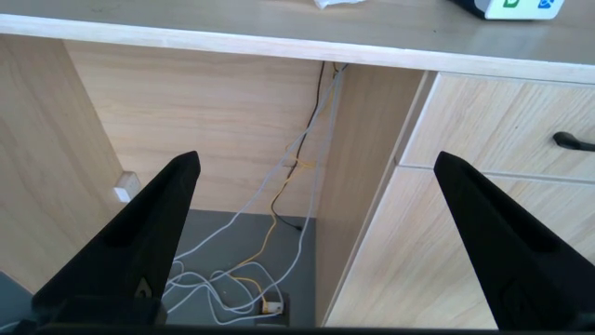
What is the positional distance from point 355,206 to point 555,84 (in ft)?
1.078

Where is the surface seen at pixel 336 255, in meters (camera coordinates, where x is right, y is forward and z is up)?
(0.084, 0.714, -0.186)

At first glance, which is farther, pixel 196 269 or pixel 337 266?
pixel 196 269

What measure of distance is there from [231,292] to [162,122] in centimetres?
60.4

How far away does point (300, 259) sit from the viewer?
1.132 metres

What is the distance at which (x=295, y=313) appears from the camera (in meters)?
1.025

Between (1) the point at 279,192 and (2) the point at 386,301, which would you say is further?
(1) the point at 279,192

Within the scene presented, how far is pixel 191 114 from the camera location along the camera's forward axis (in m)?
0.919

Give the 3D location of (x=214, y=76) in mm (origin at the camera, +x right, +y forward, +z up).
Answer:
(-230, 826, 263)

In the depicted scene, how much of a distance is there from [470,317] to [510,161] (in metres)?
0.537

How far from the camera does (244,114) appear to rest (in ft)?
2.994

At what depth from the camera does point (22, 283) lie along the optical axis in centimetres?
73.7

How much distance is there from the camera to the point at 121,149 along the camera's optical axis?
1034 millimetres

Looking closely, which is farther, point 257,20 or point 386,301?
point 386,301

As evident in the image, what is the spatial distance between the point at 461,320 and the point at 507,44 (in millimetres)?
680

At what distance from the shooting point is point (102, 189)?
0.985 m

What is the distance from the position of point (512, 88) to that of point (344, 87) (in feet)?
1.610

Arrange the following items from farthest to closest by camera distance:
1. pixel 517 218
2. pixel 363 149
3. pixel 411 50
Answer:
1. pixel 363 149
2. pixel 411 50
3. pixel 517 218

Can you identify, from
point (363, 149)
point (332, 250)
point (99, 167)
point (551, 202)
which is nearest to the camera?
point (551, 202)

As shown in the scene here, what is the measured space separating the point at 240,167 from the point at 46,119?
1.764ft

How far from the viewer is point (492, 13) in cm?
33.5

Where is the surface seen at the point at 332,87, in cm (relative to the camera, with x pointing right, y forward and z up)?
(8.4, 79.7, 22.6)

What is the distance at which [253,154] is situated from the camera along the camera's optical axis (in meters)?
1.024
